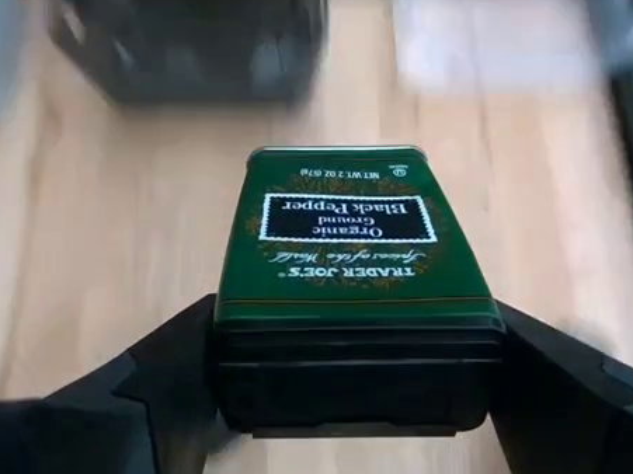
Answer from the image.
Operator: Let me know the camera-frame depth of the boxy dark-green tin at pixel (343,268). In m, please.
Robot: 0.096 metres
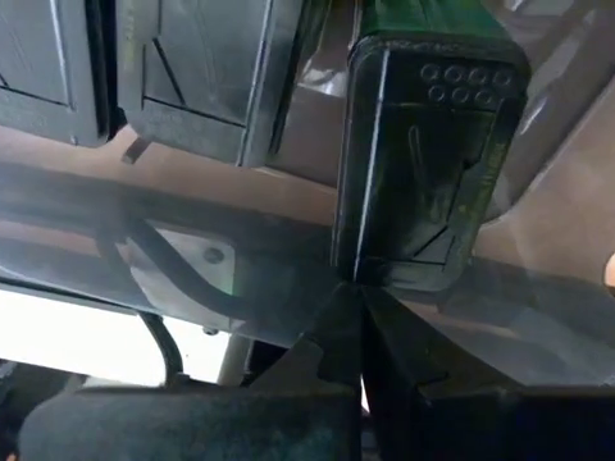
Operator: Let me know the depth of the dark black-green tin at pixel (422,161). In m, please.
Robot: 0.082 metres
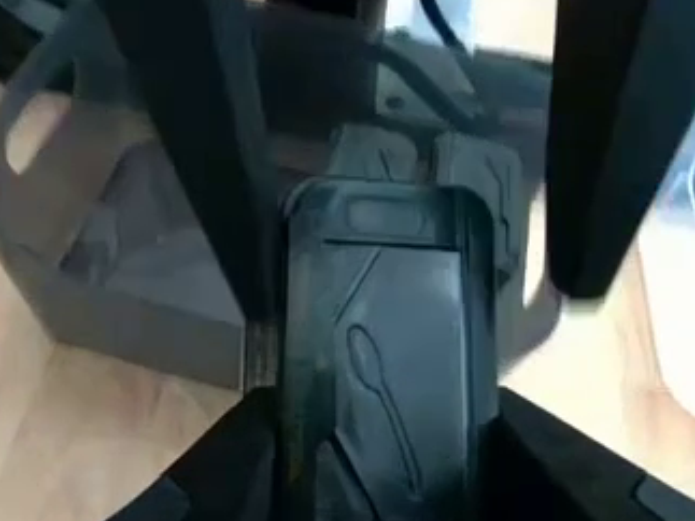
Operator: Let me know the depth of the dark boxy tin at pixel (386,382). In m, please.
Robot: 0.092 metres
